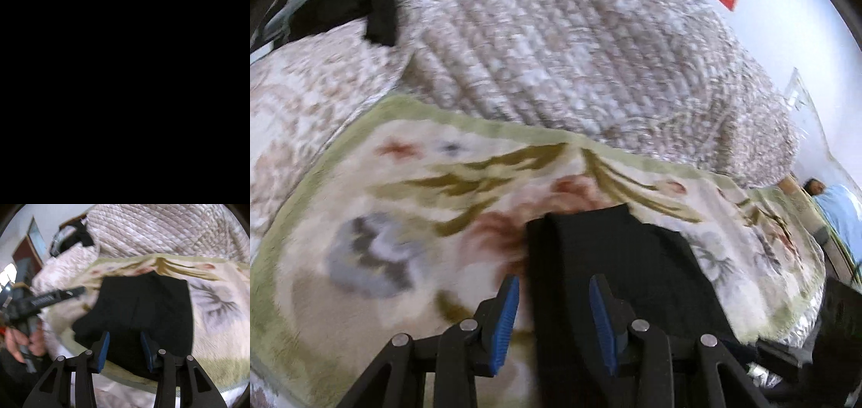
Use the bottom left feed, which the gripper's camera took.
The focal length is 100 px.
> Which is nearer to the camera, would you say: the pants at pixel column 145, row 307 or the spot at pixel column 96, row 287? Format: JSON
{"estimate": "pants at pixel column 145, row 307"}
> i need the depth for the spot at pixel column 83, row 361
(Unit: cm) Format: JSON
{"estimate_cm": 6.3}
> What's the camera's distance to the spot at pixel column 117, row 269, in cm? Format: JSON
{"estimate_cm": 37.5}
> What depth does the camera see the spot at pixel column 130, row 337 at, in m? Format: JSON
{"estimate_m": 0.137}
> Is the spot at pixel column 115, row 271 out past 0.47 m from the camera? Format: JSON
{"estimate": false}
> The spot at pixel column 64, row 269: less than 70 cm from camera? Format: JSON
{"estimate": true}
